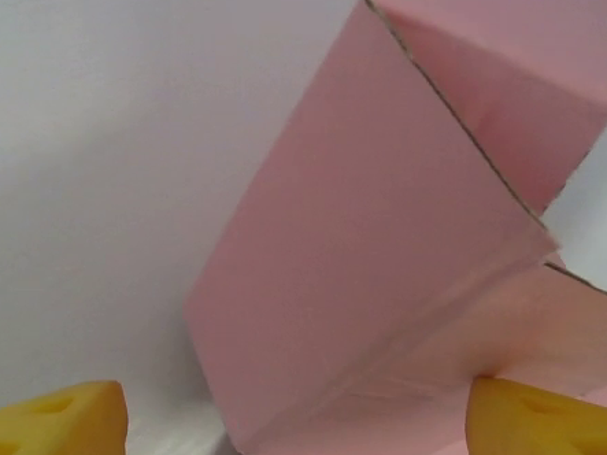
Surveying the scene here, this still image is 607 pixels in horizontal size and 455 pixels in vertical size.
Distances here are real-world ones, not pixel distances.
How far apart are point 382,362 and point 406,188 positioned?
1.10 inches

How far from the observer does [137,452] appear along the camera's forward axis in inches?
5.51

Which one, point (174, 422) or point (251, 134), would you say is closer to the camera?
point (174, 422)

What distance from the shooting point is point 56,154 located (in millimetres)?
150

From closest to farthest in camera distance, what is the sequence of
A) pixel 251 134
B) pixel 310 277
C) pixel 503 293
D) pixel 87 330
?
pixel 503 293 → pixel 310 277 → pixel 87 330 → pixel 251 134

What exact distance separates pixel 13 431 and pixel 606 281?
313 mm

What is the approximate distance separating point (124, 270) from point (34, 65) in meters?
0.067

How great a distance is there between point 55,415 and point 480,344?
0.209 ft

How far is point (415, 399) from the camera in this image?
10.0 cm

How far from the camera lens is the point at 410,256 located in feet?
0.249

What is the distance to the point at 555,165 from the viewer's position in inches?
3.01

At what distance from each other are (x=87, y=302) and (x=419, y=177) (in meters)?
0.106

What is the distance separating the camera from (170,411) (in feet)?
0.486

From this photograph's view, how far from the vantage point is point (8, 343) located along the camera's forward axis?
0.130 meters

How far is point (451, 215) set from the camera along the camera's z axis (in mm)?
70

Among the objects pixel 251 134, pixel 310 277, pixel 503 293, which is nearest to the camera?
pixel 503 293

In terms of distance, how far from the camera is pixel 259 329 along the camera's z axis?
0.340 ft

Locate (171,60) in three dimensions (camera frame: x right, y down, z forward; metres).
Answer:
(-0.046, -0.058, 0.183)

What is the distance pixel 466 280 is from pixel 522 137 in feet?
0.075

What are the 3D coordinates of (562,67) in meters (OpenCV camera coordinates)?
(0.036, -0.022, 0.075)

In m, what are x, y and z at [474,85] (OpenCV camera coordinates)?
(0.024, -0.020, 0.076)

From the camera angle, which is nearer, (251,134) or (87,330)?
(87,330)

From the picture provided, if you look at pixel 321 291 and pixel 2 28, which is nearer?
pixel 321 291
